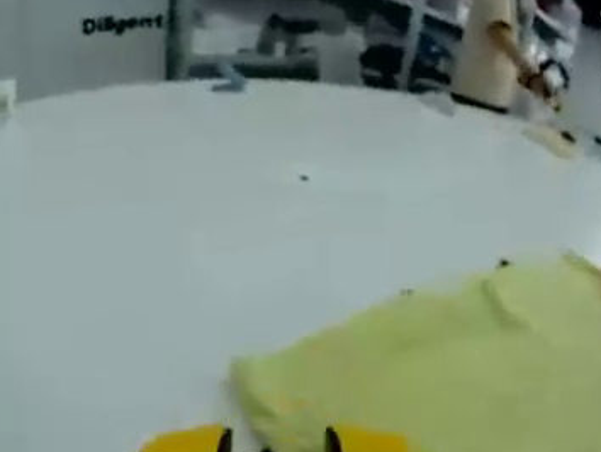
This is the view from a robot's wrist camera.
<question>need distance the pale yellow garment at [494, 388] to the white table at [102, 269]
Roughly is fine.</question>
<answer>Roughly 10 inches</answer>
<question>Give the depth of pixel [457, 169] relative to the camera. Roughly is fine.</question>
<answer>Roughly 19 inches</answer>
<question>Length of the straight line joining pixel [459, 80] and pixel [457, 169]? Roughly is fine.</question>
<answer>Roughly 47 inches</answer>
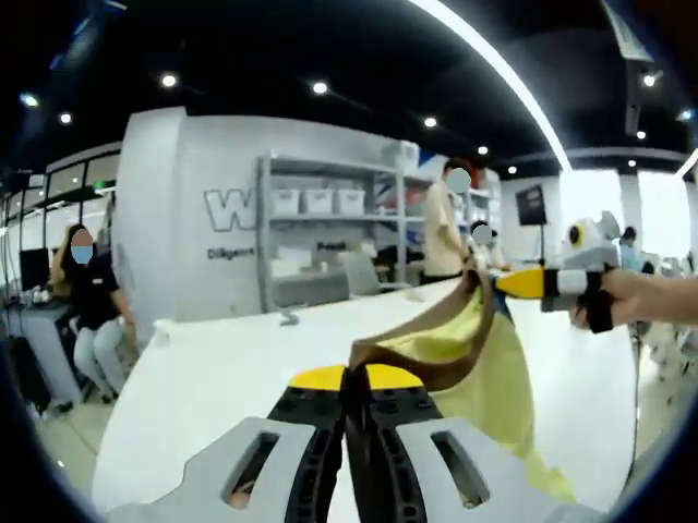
<question>need distance pixel [469, 94] to the white table at [219, 372]
Roughly is fine.</question>
<answer>Roughly 147 inches</answer>
<question>Give the depth of pixel [469, 94] relative to the camera. Roughly is fine.</question>
<answer>Roughly 91 inches</answer>
<question>Length of the straight line joining pixel [324, 396] and pixel [232, 275]? Roughly is fine.</question>
<answer>Roughly 102 inches</answer>
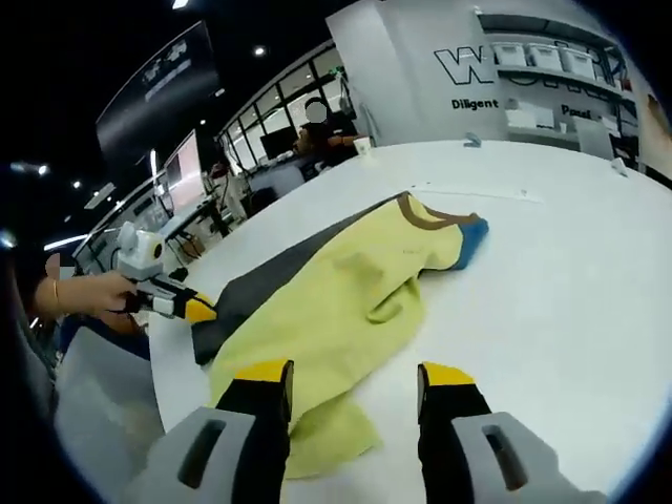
<question>need distance pixel [200, 152] to the yellow garment at [347, 305]
Roughly is fine.</question>
<answer>Roughly 29 inches</answer>
<question>Give the depth of the brown collar at [426, 217] relative to the camera. Roughly is fine.</question>
<answer>Roughly 12 inches</answer>
<question>Length of the straight line joining pixel [393, 118] and the small white cup at [362, 146]? Roughly is fine.</question>
<answer>Roughly 70 inches</answer>
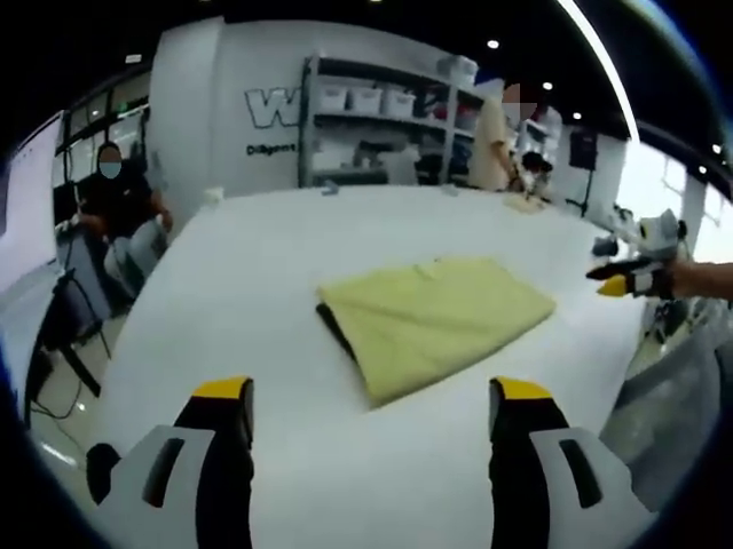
<question>need distance the shelf rack at [384, 114] to the folded yellow garment at [440, 315]
Roughly is fine.</question>
<answer>Roughly 88 inches</answer>
<question>Give the depth of the folded yellow garment at [440, 315] relative to the camera. Roughly is fine.</question>
<answer>Roughly 13 inches</answer>
<question>Length of the straight line joining pixel [321, 347] and the white table at [263, 286]? Roughly is fine.</question>
<answer>Roughly 6 inches</answer>
